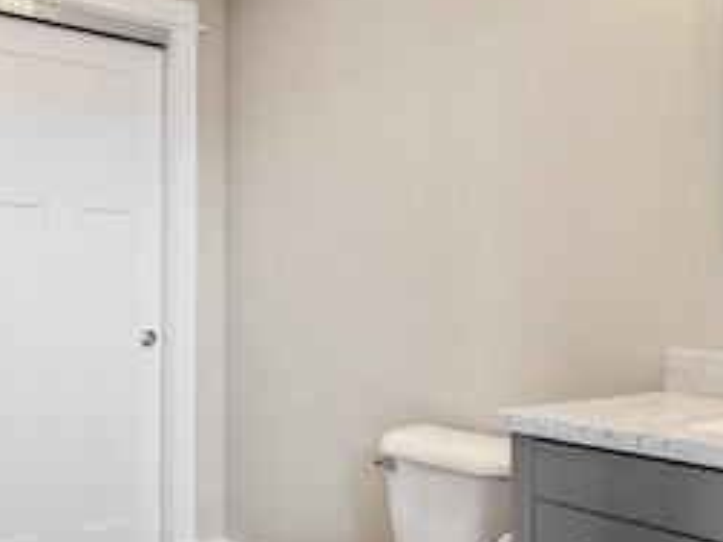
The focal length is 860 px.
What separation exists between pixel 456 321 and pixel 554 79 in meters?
0.65

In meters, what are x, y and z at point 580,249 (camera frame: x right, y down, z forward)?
(0.49, -0.05, 1.97)

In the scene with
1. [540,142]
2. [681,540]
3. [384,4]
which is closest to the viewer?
[681,540]

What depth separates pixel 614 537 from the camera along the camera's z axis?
1.29 meters

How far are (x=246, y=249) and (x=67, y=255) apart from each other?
608mm

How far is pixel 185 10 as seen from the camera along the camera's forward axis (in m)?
3.07

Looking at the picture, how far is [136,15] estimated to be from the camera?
9.70 ft

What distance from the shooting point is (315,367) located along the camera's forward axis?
8.94ft

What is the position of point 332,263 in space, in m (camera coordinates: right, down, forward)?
(-0.09, -0.02, 2.66)

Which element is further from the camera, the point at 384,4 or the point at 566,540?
the point at 384,4

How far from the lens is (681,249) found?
5.83 ft

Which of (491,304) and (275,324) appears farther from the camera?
(275,324)

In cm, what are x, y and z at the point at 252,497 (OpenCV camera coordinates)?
(-39, 79, 301)

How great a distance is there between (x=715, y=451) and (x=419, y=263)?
1.28 meters

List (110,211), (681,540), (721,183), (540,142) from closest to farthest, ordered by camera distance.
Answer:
(681,540), (721,183), (540,142), (110,211)

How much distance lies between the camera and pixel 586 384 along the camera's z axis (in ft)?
6.39

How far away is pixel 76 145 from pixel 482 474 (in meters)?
1.81

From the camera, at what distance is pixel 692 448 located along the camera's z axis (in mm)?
1186

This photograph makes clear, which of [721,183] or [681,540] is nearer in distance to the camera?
[681,540]

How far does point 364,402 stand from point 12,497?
3.98 ft

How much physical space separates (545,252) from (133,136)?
164 cm

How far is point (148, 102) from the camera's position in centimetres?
307

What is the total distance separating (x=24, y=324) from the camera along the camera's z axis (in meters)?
2.79
